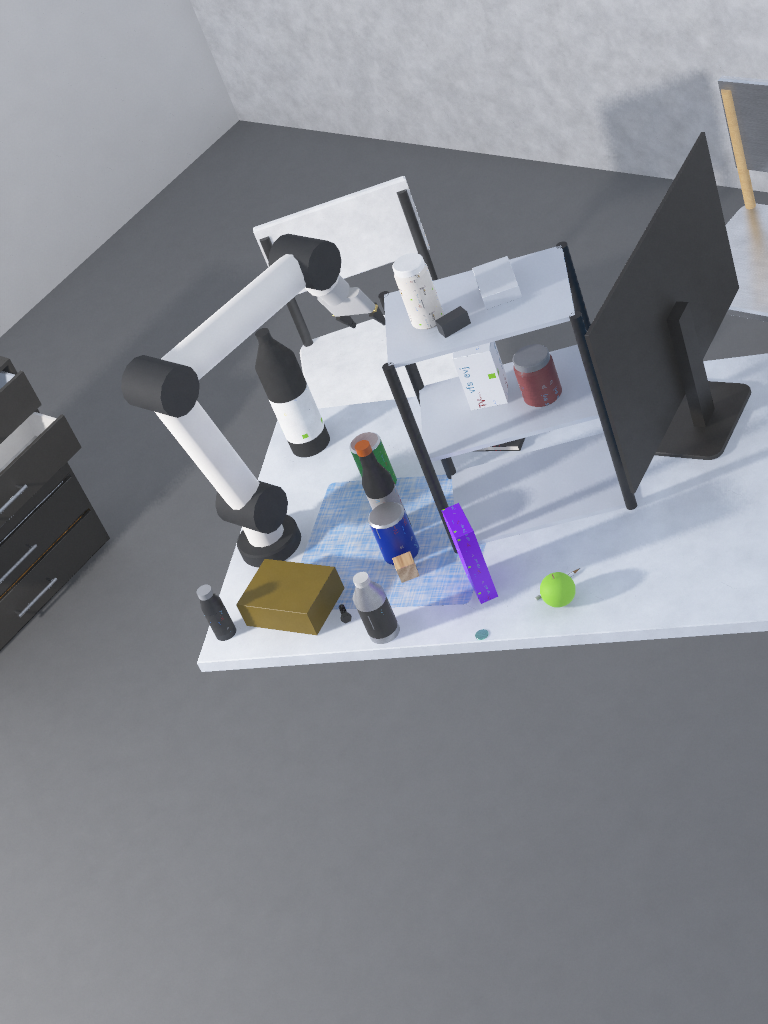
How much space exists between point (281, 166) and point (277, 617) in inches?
139.19

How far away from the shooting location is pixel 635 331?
10.883 ft

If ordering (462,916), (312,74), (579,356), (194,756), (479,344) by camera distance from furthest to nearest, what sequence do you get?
1. (312,74)
2. (194,756)
3. (462,916)
4. (579,356)
5. (479,344)

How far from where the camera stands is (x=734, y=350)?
16.954 feet

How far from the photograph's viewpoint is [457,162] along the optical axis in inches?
250.76

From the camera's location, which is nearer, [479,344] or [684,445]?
[479,344]

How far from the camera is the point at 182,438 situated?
3459 millimetres

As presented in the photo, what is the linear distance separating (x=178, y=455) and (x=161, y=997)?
6.434 feet

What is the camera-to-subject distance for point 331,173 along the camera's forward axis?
6.580 metres

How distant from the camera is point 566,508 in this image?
3.542 meters

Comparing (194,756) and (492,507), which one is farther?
(194,756)

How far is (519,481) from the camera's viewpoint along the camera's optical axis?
3.642 metres

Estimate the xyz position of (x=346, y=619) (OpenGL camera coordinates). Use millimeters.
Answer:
(-72, -206, -3502)

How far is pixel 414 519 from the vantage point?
144.46 inches

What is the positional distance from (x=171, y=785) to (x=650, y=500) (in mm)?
1676

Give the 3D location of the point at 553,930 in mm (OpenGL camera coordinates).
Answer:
(366, -902, -3935)

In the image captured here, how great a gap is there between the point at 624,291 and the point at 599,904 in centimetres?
142.2
